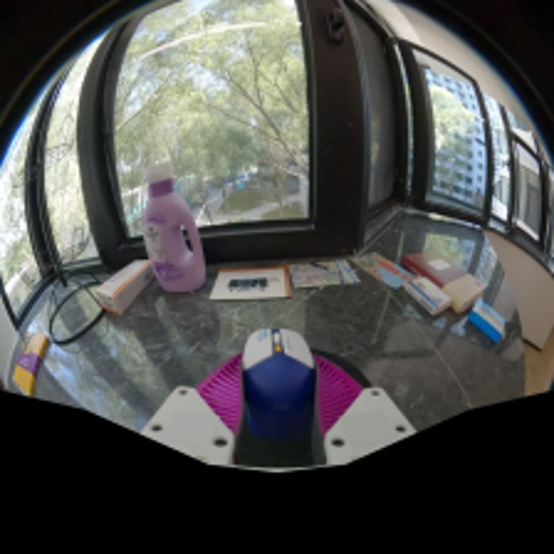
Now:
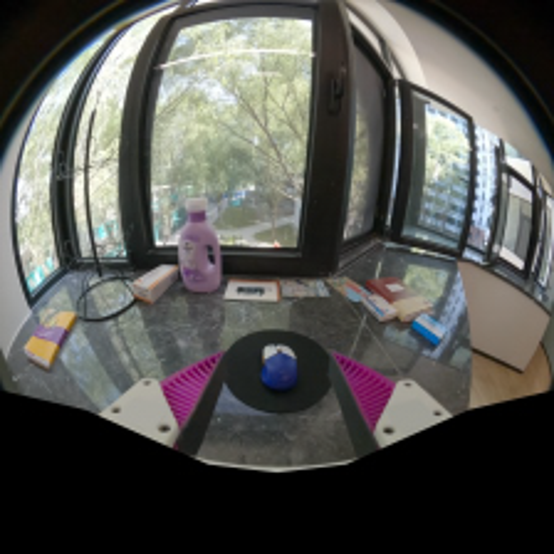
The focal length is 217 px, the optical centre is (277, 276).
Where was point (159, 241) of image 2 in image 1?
[134, 231]
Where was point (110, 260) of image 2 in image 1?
[85, 264]
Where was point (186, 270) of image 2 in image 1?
[157, 265]
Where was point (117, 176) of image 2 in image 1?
[78, 163]
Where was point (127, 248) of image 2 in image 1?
[97, 246]
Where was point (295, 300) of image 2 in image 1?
[313, 292]
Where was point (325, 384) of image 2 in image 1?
hidden
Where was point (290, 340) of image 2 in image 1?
hidden
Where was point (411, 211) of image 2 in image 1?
[431, 175]
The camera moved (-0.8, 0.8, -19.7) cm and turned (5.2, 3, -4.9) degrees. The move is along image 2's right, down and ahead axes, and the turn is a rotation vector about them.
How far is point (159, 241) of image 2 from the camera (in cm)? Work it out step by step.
Same point in image 1: (134, 231)
Lens distortion: too large to triangulate
Depth ≈ 71.1 cm
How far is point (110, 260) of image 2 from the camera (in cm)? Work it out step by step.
Same point in image 1: (85, 264)
Lens distortion: too large to triangulate
Depth ≈ 68.0 cm
